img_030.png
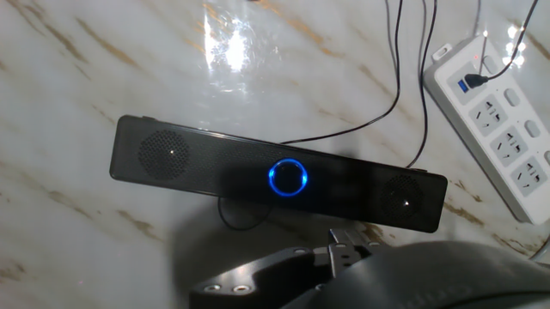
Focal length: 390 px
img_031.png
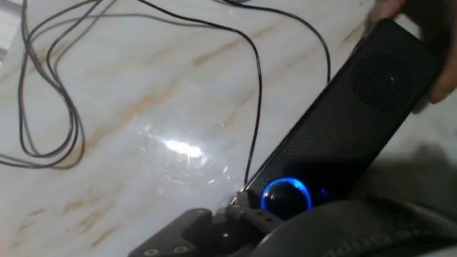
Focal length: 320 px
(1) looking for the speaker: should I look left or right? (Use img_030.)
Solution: left
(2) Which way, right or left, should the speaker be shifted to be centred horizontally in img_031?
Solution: left
